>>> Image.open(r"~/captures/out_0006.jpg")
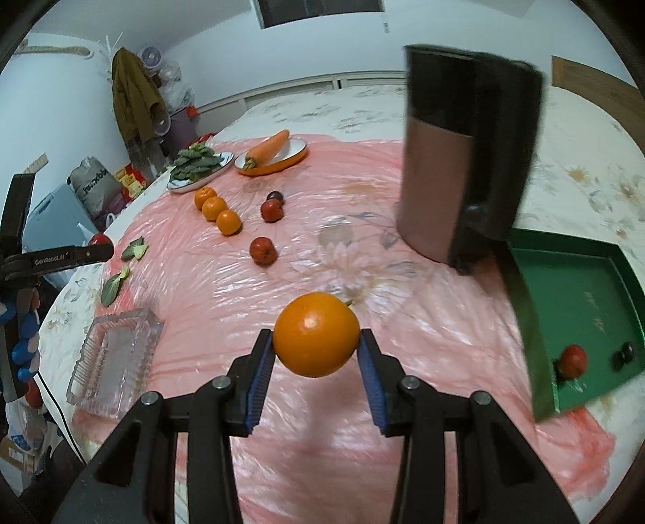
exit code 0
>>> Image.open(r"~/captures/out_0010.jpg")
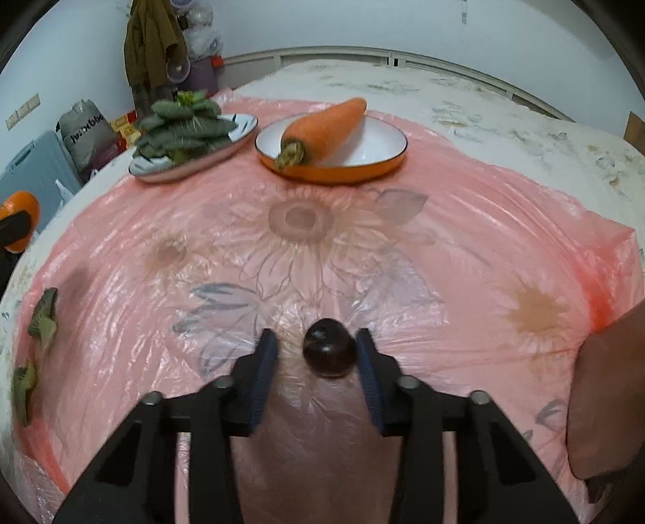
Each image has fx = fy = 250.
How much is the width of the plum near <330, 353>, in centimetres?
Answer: Around 2.5 centimetres across.
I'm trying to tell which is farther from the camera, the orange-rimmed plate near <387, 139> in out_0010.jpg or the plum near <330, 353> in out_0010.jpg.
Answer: My answer is the orange-rimmed plate.
